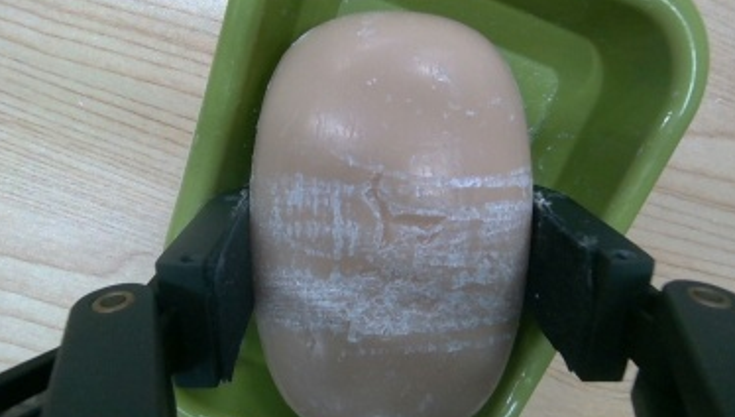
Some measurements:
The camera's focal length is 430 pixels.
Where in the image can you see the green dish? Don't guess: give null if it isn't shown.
633,93
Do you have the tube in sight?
no
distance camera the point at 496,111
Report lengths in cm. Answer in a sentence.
From the lens, the point at 496,111 is about 7 centimeters away.
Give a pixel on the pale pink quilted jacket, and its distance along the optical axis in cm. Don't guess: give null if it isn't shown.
null
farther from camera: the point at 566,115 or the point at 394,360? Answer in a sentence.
Looking at the point at 566,115 and the point at 394,360, the one further back is the point at 566,115.
